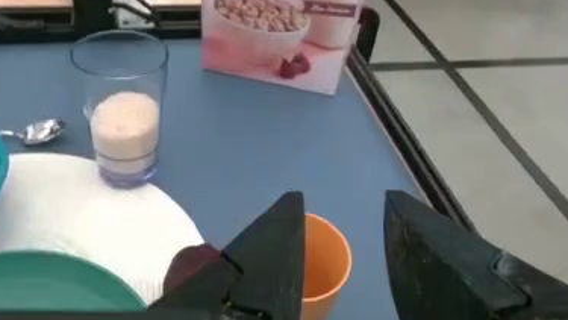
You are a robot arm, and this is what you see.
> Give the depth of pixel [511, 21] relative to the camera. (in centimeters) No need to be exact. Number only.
281
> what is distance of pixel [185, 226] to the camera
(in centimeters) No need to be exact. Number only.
49
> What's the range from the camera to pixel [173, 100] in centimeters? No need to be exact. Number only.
62
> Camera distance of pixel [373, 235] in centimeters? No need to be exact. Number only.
51
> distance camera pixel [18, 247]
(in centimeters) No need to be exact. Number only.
45
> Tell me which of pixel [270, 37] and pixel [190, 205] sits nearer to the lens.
pixel [190, 205]
